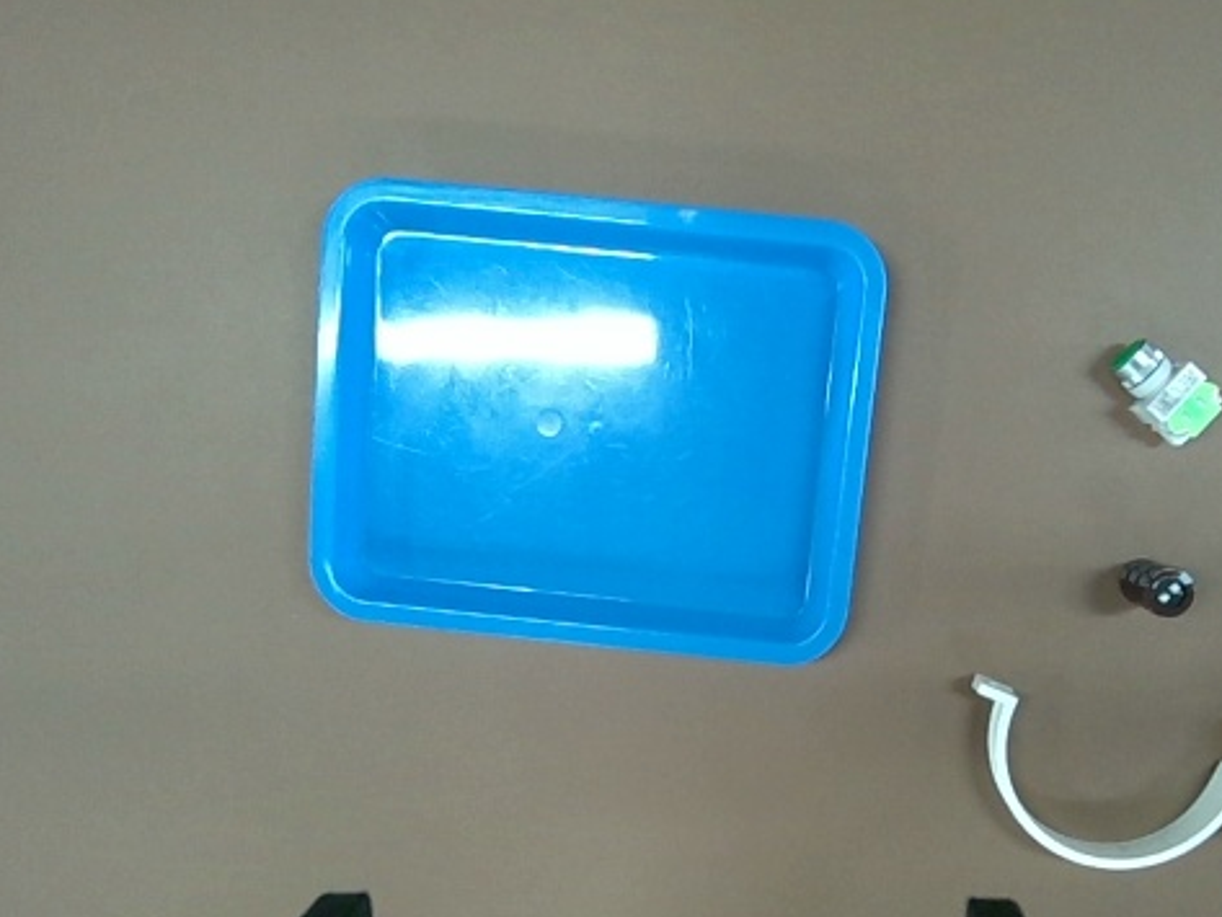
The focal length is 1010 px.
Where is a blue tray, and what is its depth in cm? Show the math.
Location: (595, 409)
Edges: (315, 394), (865, 448)
Size in pixels = √((865 - 315)² + (448 - 394)²) = 553 px
Real size ≈ 33.1 cm
Distance = focal length × real size / size in pixels = 1010 × 33.1 / 553 = 60.5 cm
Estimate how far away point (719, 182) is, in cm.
60.0
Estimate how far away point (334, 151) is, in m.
0.602
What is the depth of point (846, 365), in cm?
59.7
